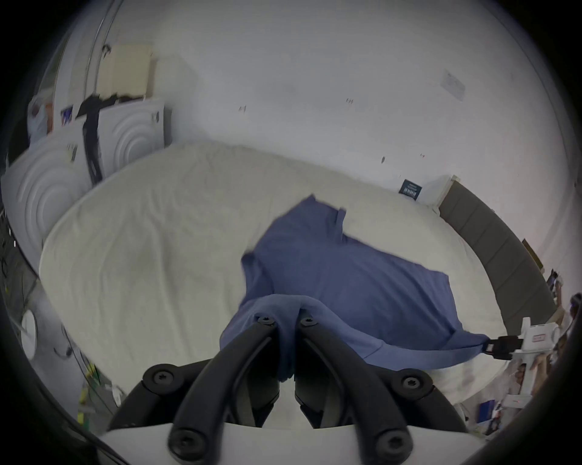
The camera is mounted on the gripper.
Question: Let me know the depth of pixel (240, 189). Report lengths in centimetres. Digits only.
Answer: 57.9

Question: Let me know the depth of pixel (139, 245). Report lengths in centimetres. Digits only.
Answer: 30.7

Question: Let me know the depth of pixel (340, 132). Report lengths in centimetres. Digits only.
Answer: 93.8

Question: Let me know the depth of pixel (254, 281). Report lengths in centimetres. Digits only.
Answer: 33.0

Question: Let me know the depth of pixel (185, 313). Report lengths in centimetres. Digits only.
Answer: 24.8

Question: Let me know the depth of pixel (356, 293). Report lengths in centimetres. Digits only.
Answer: 36.2

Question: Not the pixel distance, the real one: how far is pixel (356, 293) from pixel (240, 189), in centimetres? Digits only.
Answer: 49.1

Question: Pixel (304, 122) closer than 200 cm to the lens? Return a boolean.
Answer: true

